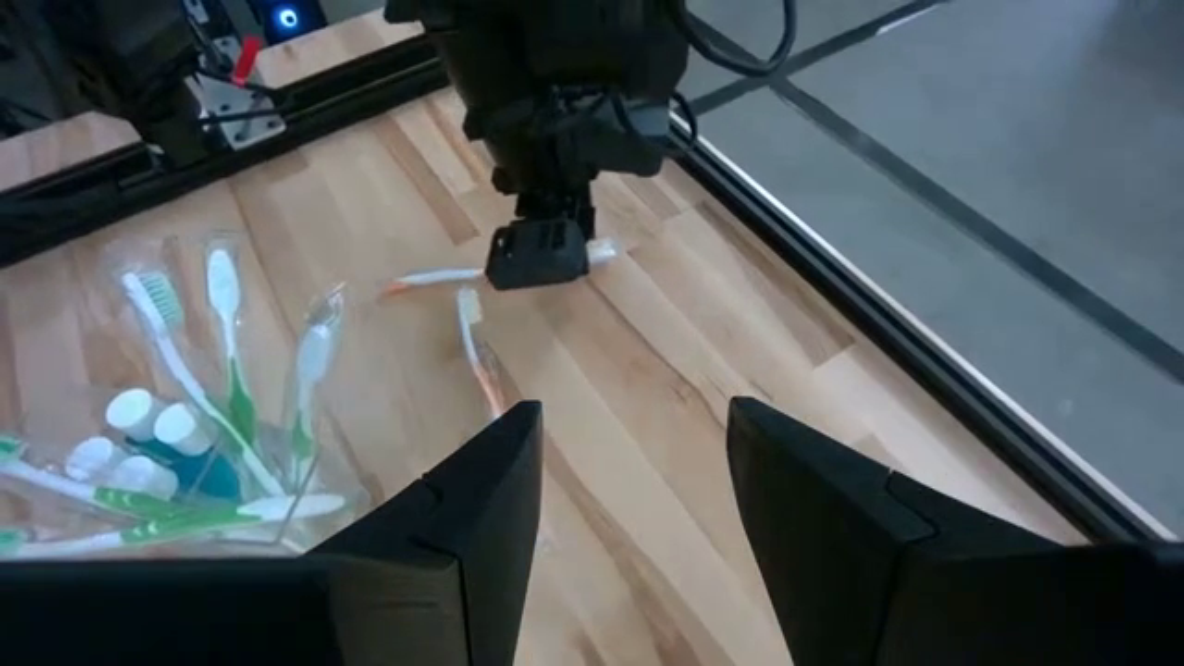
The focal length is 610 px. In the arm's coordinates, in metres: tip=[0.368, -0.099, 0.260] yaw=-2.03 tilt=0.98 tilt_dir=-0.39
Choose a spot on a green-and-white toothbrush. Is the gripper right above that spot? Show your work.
Green-and-white toothbrush: pixel (137, 505)
Going straight down, the gripper lands at: (652, 649)
Gap right in the image ~ -0.244 m
Gap up in the image ~ 0.048 m
Image right, in the arm's axes = (cos(yaw), sin(yaw)) = (cos(-2.03), sin(-2.03)) = (-0.443, -0.896)
Image up, in the arm's axes = (-sin(yaw), cos(yaw)) = (0.896, -0.443)
Move = gap right * image right + gap up * image up = -0.244 * (-0.443, -0.896) + 0.048 * (0.896, -0.443) = (0.151, 0.197) m
Target = tip + move = (0.368, -0.099) + (0.151, 0.197) = (0.519, 0.098) m
Length of the move = sqrt(0.151**2 + 0.197**2) = 0.248 m
Lined up (within 0.02 m)? 0.248 >= 0.02, so no
